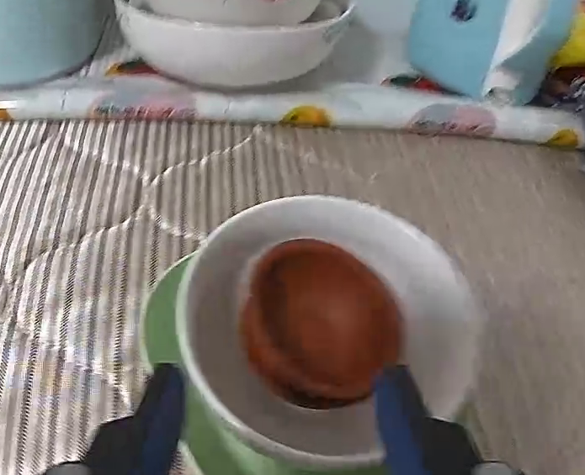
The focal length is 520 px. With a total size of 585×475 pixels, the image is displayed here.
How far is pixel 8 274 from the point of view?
0.27 metres

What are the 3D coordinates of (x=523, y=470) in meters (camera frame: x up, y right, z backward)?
(-0.124, 0.125, -0.238)

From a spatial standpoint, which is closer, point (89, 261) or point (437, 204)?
point (89, 261)

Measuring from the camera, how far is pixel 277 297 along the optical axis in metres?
0.21

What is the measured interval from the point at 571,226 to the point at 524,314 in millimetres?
116

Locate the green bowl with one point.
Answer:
(289,470)

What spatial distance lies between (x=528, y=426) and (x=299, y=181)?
0.22 metres

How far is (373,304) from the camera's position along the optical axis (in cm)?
22.5

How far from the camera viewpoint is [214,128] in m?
0.38

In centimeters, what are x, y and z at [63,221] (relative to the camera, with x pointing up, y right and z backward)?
(1.0, -14.3, -30.2)

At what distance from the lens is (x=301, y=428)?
0.601 ft

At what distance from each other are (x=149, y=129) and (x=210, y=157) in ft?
0.18

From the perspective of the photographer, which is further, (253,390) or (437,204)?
(437,204)

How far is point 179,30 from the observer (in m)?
0.33

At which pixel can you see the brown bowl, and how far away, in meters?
(320,326), 0.223 meters

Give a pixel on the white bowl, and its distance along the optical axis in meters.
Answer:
(423, 283), 0.228 meters

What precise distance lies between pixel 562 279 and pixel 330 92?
0.23 metres

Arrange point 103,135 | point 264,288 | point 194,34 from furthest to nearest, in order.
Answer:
point 103,135 → point 194,34 → point 264,288

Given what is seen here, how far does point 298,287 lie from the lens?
222 mm

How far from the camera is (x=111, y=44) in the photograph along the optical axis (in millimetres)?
446
